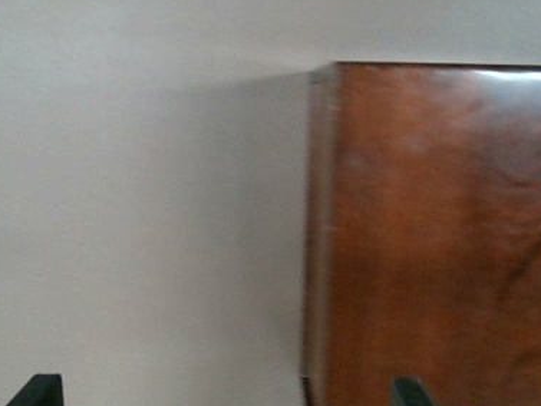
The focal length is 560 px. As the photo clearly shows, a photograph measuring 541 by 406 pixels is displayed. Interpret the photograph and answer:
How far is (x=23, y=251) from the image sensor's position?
2.021ft

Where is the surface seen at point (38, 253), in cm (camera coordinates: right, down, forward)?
(-26.0, 5.6, 61.6)

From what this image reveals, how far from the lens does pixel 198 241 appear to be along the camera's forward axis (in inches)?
24.19

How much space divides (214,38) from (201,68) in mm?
34

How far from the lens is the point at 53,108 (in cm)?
58.6

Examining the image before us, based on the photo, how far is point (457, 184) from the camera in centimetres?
38.5

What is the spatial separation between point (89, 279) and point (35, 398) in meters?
0.511

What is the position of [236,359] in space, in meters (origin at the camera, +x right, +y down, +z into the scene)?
(-0.040, 0.180, 0.641)

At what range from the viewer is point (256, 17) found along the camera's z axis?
0.570 metres

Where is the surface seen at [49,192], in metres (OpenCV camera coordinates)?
(-0.242, -0.011, 0.604)

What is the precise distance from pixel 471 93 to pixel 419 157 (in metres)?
0.054

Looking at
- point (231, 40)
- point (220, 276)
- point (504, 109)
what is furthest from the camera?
point (220, 276)

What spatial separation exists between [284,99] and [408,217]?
24.3 cm

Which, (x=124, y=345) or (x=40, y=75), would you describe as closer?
(x=40, y=75)

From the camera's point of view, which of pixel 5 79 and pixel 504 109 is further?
pixel 5 79

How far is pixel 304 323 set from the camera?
1.991ft

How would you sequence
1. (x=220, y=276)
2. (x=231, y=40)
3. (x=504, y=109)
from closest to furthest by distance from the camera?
(x=504, y=109)
(x=231, y=40)
(x=220, y=276)

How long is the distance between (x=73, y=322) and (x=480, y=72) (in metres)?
0.501

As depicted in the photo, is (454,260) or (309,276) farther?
(309,276)

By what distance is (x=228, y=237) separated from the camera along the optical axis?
24.17 inches

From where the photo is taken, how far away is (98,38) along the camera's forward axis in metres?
0.573

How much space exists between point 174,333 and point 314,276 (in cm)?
22.2

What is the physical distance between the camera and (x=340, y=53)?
0.577m
